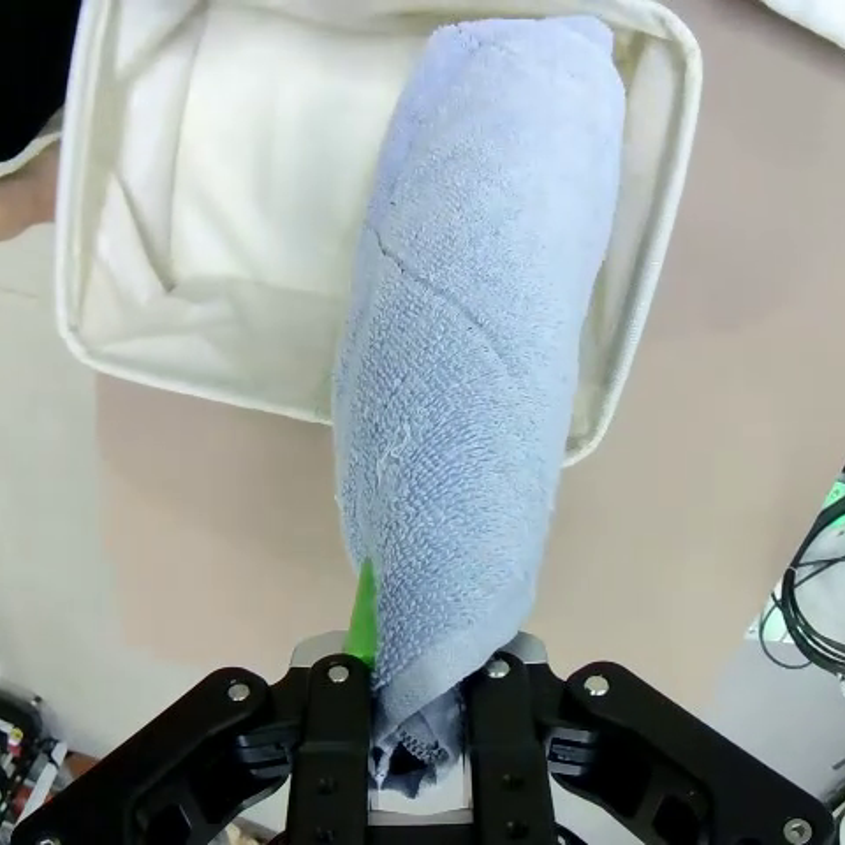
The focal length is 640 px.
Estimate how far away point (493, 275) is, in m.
0.147
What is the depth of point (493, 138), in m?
0.168
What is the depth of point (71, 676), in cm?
197.3
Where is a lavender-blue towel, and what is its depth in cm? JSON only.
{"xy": [476, 351], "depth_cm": 14.0}
